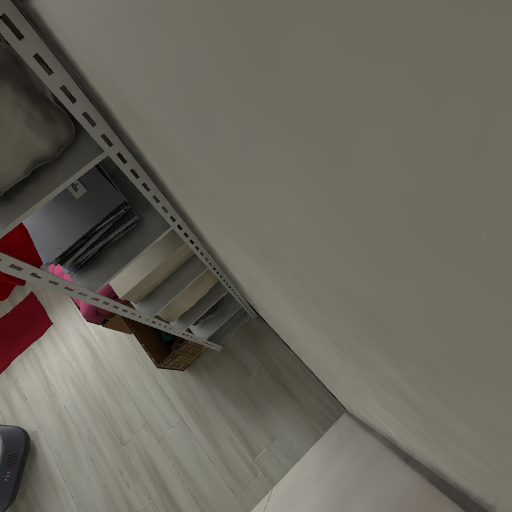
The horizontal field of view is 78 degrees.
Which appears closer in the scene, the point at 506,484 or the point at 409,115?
the point at 409,115

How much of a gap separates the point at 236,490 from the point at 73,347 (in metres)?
1.433

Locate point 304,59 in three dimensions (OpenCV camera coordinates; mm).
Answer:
(13, -52, 84)

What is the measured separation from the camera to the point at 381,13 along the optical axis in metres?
0.059

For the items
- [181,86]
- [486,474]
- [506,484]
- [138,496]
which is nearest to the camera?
[181,86]

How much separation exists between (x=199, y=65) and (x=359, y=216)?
9.4 centimetres

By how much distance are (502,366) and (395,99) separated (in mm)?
106

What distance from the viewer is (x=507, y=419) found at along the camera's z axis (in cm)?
14.6

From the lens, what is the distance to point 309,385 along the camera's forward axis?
75.07 inches

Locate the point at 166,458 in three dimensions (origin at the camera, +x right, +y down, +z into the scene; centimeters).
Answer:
(-53.1, 120.2, 188.4)

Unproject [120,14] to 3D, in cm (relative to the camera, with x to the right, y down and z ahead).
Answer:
(-7.2, -12.8, 16.8)

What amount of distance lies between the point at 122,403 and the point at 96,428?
8.31 inches

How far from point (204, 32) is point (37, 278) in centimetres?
73.5

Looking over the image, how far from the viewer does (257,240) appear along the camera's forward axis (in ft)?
1.035

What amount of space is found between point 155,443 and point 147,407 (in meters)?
0.212

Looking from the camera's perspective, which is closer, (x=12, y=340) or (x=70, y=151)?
(x=70, y=151)

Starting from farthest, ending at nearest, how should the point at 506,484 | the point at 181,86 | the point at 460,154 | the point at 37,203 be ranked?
the point at 37,203 → the point at 506,484 → the point at 181,86 → the point at 460,154

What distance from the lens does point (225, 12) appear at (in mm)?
96

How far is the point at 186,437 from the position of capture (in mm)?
1909

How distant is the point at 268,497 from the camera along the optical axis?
1558mm

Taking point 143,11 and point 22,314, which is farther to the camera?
point 22,314

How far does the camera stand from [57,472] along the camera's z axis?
195.2 cm

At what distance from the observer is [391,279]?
0.451ft
